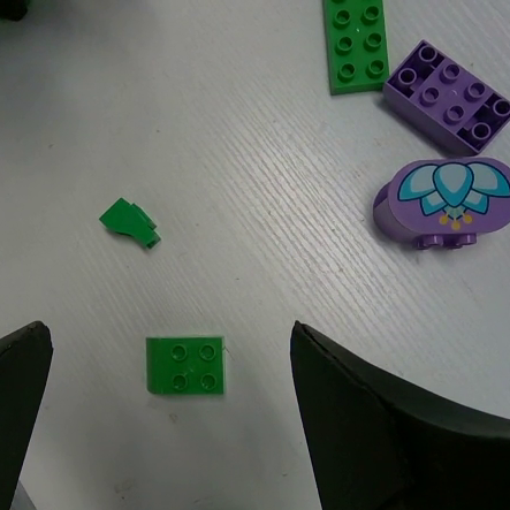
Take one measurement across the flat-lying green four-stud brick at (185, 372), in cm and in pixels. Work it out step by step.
True span: about 3.1 cm
Edges: (185, 337), (185, 394)
Apparent span = 394 - 337 = 57 px
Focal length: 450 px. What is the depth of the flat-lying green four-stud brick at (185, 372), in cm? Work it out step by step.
Depth = focal length * true span / apparent span = 450 * 3.1 / 57 = 24.5 cm
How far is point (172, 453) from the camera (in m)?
0.27
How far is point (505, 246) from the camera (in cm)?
24.8
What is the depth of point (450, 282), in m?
0.25
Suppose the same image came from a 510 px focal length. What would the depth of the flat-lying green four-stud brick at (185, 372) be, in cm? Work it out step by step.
Depth = focal length * true span / apparent span = 510 * 3.1 / 57 = 27.7 cm
